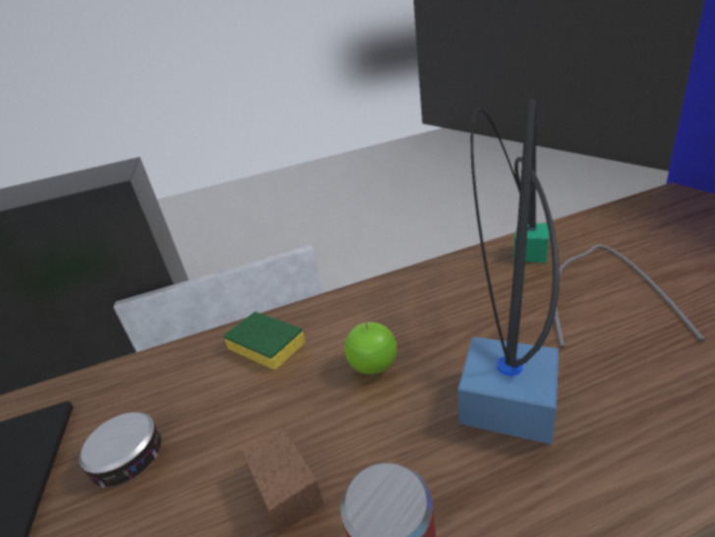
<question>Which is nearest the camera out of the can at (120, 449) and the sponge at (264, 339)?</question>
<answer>the can</answer>
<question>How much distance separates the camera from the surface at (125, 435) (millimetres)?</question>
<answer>approximately 513 millimeters</answer>
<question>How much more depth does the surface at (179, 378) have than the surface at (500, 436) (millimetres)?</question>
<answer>approximately 158 millimeters</answer>
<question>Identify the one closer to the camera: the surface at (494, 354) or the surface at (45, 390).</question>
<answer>the surface at (494, 354)</answer>
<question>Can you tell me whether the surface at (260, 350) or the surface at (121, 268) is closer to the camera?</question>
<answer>the surface at (260, 350)</answer>
